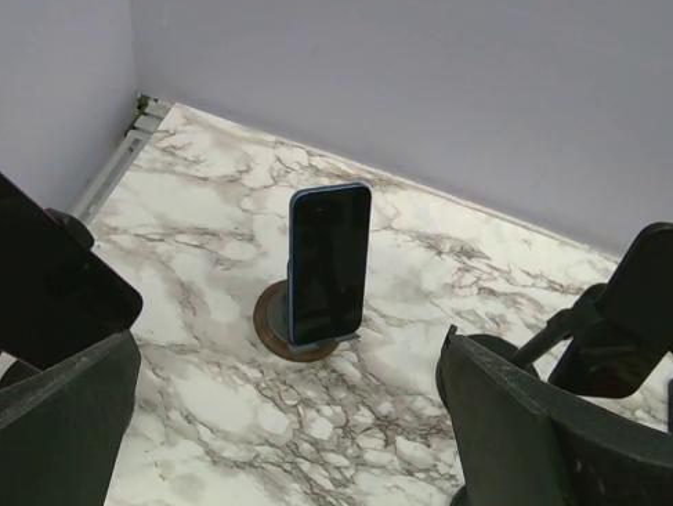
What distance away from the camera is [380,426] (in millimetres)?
505

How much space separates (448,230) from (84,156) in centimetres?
43.9

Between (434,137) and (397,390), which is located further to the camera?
(434,137)

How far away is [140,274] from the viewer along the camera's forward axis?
0.54 meters

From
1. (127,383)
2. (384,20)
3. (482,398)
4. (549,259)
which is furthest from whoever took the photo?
(549,259)

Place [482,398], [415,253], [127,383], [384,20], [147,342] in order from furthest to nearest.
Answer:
[415,253]
[384,20]
[147,342]
[127,383]
[482,398]

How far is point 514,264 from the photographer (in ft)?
2.20

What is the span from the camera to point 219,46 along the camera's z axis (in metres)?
0.64

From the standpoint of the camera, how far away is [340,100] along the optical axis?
0.66 m

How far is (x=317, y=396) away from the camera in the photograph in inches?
19.97

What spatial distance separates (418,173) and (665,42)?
290 millimetres

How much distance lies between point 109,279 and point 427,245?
41.4cm

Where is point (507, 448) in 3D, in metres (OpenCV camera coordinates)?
(0.032, 0.037, 0.102)

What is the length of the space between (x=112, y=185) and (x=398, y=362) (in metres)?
0.37

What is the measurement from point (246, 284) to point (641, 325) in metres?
0.36

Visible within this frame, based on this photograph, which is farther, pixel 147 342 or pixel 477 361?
pixel 147 342

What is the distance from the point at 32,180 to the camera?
0.52 meters

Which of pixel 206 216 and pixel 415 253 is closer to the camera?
pixel 206 216

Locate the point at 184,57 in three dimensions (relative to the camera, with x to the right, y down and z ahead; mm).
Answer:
(-184, -236, 656)

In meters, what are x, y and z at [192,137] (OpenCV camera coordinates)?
(-0.177, -0.141, 0.665)

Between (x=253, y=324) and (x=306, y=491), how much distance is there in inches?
6.55

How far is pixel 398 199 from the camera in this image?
27.10 inches

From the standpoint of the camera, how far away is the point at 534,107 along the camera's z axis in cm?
60.6
